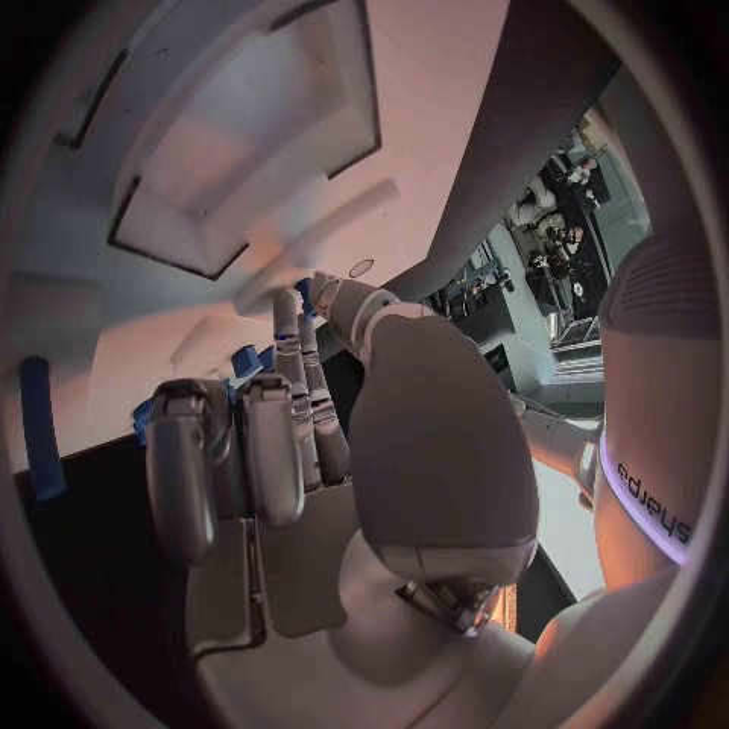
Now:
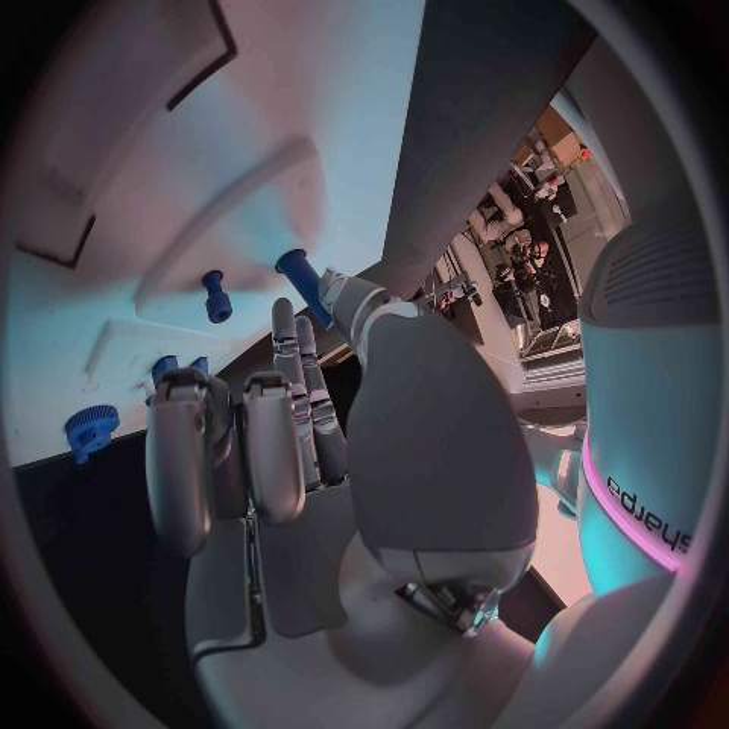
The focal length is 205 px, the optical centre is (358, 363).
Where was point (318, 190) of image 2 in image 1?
[393, 217]
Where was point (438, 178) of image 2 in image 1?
[479, 191]
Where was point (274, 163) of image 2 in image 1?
[367, 200]
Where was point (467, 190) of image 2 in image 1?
[503, 195]
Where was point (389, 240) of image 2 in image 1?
[434, 241]
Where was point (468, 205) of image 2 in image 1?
[503, 206]
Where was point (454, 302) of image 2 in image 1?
[486, 289]
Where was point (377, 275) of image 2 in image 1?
[420, 270]
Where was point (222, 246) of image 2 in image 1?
[317, 260]
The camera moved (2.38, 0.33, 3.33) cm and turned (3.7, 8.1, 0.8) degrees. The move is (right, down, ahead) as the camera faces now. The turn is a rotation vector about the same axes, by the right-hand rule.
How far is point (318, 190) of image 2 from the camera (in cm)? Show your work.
Match in image 1: (393, 217)
Lens distortion: too large to triangulate
Depth by eye ≈ 8.7 cm
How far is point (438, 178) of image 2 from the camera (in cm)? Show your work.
Match in image 1: (479, 191)
Lens distortion: too large to triangulate
Depth by eye ≈ 14.1 cm
